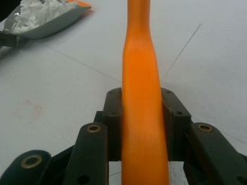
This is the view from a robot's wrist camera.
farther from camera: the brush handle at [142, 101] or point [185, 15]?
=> Point [185, 15].
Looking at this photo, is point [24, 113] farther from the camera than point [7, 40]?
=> No.
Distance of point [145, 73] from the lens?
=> About 9.8cm.
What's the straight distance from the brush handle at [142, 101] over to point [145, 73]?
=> About 1.9cm.
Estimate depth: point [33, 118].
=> About 22.2cm.
